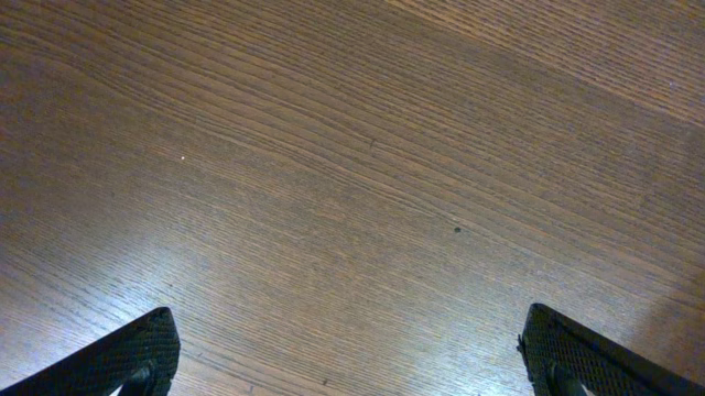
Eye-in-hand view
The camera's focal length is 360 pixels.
the depth at the point at (x=443, y=340) (inches)? Answer in a sentence.
From where the picture was taken, the point at (x=443, y=340) is about 9.4 in away.
Tell me the distance from the viewpoint to the point at (x=478, y=248). Use inches. Answer in a sentence.
In camera coordinates, the point at (x=478, y=248) has a depth of 8.9 in.
depth of the point at (x=274, y=158)
Use inches. Answer in a sentence.
The distance between the camera and the point at (x=274, y=158) comes out to 8.8 in.
Please tell me the depth of the point at (x=110, y=254) as seen from the camera. Use inches. Answer in a sentence.
The point at (x=110, y=254) sits 9.6 in from the camera.
distance from camera to the point at (x=596, y=305) (inches)? Answer in a sentence.
The point at (x=596, y=305) appears at a camera distance of 9.0 in.
Need depth of the point at (x=141, y=161) from the camera. Use inches. Answer in a sentence.
The estimated depth of the point at (x=141, y=161) from the camera is 9.0 in.
Camera-to-point at (x=356, y=134) range (inches)? Answer in a sentence.
The z-distance from the camera to the point at (x=356, y=134) is 8.5 in.
